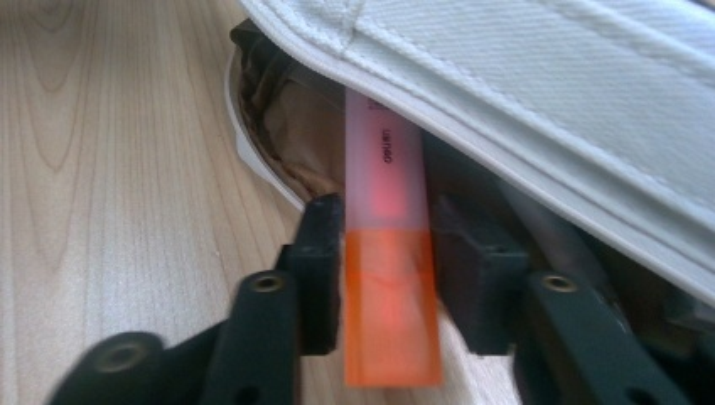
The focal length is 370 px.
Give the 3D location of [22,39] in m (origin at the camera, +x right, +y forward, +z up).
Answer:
(-0.150, 0.165, 0.074)

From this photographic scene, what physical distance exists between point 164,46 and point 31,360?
5.13 inches

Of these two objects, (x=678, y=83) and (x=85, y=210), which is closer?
(x=678, y=83)

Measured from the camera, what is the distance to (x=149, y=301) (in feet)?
0.391

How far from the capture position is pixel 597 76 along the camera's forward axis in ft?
0.221

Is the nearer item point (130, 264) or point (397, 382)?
point (397, 382)

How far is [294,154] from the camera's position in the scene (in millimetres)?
133

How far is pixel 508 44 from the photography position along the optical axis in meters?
0.071

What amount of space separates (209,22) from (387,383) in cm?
17.0

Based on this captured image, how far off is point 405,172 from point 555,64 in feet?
0.134

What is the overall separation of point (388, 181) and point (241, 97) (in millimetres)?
72

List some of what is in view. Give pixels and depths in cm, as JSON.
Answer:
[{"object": "orange marker", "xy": [390, 296], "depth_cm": 8.2}, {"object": "white pouch", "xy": [540, 93], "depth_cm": 7.2}, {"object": "translucent pink marker", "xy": [383, 210], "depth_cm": 9.1}]

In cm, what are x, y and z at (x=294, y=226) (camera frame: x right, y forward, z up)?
(-2.2, 12.9, -0.8)

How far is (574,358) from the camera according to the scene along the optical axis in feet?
0.168

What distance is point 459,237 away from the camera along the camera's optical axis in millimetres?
77

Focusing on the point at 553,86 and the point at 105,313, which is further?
the point at 105,313

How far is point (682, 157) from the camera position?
2.60 inches

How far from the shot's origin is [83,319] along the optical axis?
117mm
